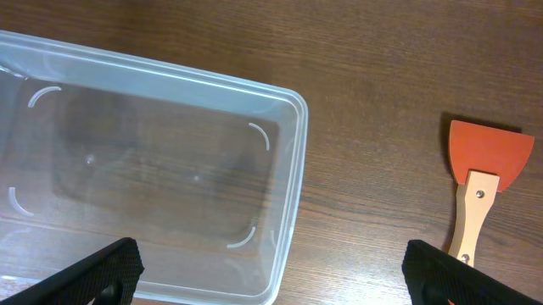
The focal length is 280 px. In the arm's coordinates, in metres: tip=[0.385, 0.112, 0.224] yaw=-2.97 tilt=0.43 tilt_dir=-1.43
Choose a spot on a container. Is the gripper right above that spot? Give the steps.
Container: pixel (153, 146)
Spot straight below the gripper: (267, 181)
Gap right in the image ≈ -0.135 m
Gap up in the image ≈ 0.041 m
Image right, in the arm's axes = (cos(yaw), sin(yaw)) = (cos(-2.97), sin(-2.97)) = (-0.985, -0.171)
Image up, in the arm's axes = (-sin(yaw), cos(yaw)) = (0.171, -0.985)
Move = gap right * image right + gap up * image up = -0.135 * (-0.985, -0.171) + 0.041 * (0.171, -0.985) = (0.140, -0.017) m
New position = tip + move = (0.385, 0.112) + (0.140, -0.017) = (0.525, 0.095) m
Length of the move = sqrt(0.140^2 + (-0.017)^2) = 0.141 m
Lined up (within 0.02 m)? 0.141 >= 0.02, so no
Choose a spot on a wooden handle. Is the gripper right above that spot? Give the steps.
Wooden handle: pixel (476, 193)
Spot straight below the gripper: (267, 181)
Gap right in the image ≈ 0.241 m
Gap up in the image ≈ -0.011 m
Image right, in the arm's axes = (cos(yaw), sin(yaw)) = (cos(-2.97), sin(-2.97)) = (-0.985, -0.171)
Image up, in the arm's axes = (-sin(yaw), cos(yaw)) = (0.171, -0.985)
Move = gap right * image right + gap up * image up = 0.241 * (-0.985, -0.171) + (-0.011) * (0.171, -0.985) = (-0.239, -0.030) m
New position = tip + move = (0.385, 0.112) + (-0.239, -0.030) = (0.146, 0.082) m
Length of the move = sqrt((-0.239)^2 + (-0.030)^2) = 0.241 m
Lined up (within 0.02 m)? 0.241 >= 0.02, so no
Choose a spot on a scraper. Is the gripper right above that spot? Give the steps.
Scraper: pixel (489, 151)
Spot straight below the gripper: (267, 181)
Gap right in the image ≈ 0.256 m
Gap up in the image ≈ 0.038 m
Image right, in the arm's axes = (cos(yaw), sin(yaw)) = (cos(-2.97), sin(-2.97)) = (-0.985, -0.171)
Image up, in the arm's axes = (-sin(yaw), cos(yaw)) = (0.171, -0.985)
Move = gap right * image right + gap up * image up = 0.256 * (-0.985, -0.171) + 0.038 * (0.171, -0.985) = (-0.246, -0.081) m
New position = tip + move = (0.385, 0.112) + (-0.246, -0.081) = (0.139, 0.031) m
Length of the move = sqrt((-0.246)^2 + (-0.081)^2) = 0.259 m
Lined up (within 0.02 m)? 0.259 >= 0.02, so no
